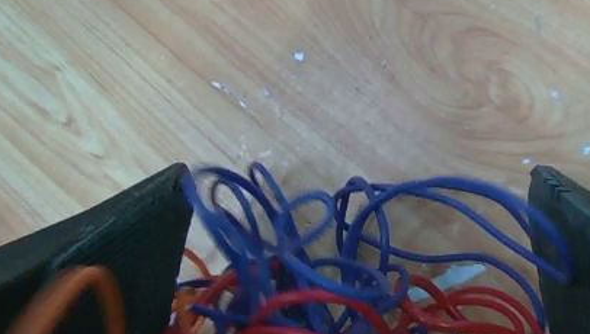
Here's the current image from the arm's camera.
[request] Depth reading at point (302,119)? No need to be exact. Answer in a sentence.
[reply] Point (302,119) has a depth from the camera of 18cm.
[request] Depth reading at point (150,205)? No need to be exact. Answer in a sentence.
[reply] Point (150,205) has a depth from the camera of 13cm.
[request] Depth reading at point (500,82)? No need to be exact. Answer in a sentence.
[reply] Point (500,82) has a depth from the camera of 16cm.
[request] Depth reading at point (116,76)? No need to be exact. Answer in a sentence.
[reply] Point (116,76) has a depth from the camera of 20cm.
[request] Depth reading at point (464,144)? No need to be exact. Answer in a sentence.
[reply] Point (464,144) has a depth from the camera of 17cm.
